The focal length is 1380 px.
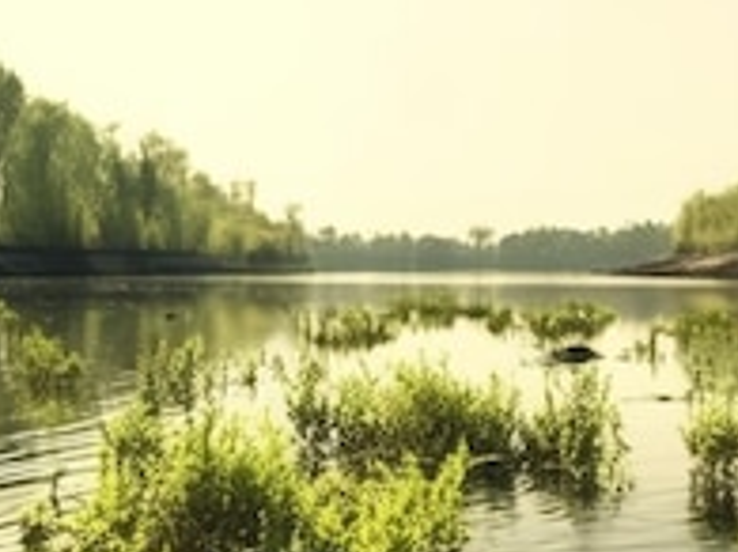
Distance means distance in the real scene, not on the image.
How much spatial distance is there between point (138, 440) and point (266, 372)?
1680 cm

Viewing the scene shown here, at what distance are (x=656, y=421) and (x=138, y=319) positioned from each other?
39.4m

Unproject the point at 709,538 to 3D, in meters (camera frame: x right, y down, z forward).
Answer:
(3.52, 2.72, 14.05)

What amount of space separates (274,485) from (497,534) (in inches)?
127

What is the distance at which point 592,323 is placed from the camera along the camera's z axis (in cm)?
4699

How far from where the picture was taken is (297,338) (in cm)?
4889

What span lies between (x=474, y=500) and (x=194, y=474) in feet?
16.7

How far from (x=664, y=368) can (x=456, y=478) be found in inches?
845

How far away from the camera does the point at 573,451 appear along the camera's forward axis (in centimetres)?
1797

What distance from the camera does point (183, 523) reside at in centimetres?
1208

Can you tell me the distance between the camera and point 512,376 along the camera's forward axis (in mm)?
31009

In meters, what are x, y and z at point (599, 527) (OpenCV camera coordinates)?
(2.50, 2.72, 14.79)

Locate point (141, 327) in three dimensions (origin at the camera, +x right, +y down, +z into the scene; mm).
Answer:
(-8616, 1969, 53842)

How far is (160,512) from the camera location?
1221cm

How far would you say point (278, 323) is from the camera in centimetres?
5999

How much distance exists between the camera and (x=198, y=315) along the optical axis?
64747mm

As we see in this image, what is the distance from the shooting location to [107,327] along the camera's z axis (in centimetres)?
5302
